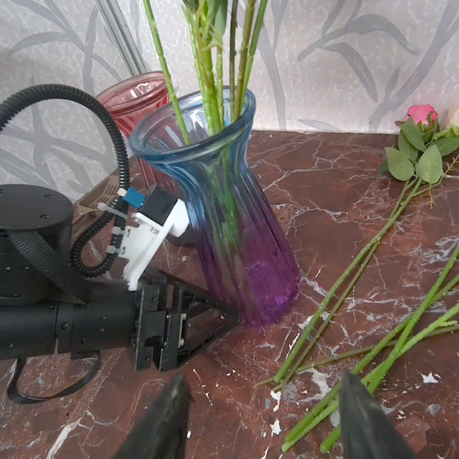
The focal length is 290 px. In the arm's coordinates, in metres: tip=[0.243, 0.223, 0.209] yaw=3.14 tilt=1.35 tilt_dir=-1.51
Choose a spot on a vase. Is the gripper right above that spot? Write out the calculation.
Vase: pixel (225, 248)
Spot straight below the gripper: below the picture
Gap right in the picture ~ -0.056 m
Gap up in the picture ~ 0.162 m
Picture right, in the arm's axes = (cos(yaw), sin(yaw)) = (cos(3.14), sin(3.14)) = (-1.000, 0.002)
Picture up, in the arm's axes = (-sin(yaw), cos(yaw)) = (-0.002, -1.000)
Move = gap right * picture right + gap up * picture up = -0.056 * (-1.000, 0.002) + 0.162 * (-0.002, -1.000) = (0.056, -0.162) m
New position = tip + move = (0.243, 0.223) + (0.056, -0.162) = (0.299, 0.061) m
Length of the move = sqrt(0.056**2 + (-0.162)**2) = 0.171 m
Lined up (within 0.02 m)? 0.171 >= 0.02, so no
